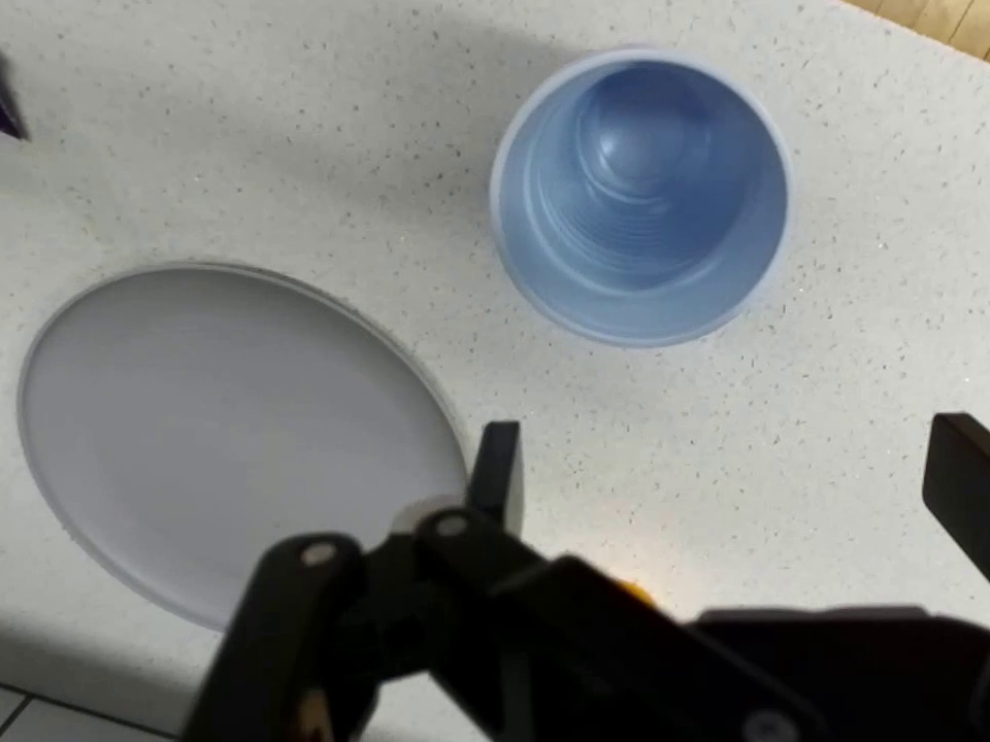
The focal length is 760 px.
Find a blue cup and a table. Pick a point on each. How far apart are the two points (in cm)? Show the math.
Blue cup: pixel (640, 197), depth ≈ 34.1 cm
Table: pixel (833, 371), depth ≈ 39.2 cm
Offset in the image plane ≈ 13.0 cm
Depth offset = 39.2 - 34.1 = 5.1 cm
Distance = √(offset in the image plane² + depth offset²) = √(13.0² + 5.1²) = 14.0 cm
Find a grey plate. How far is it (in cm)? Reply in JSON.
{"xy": [227, 433], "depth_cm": 44.0}
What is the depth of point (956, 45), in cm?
100.6
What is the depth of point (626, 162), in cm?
34.1
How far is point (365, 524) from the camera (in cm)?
45.9
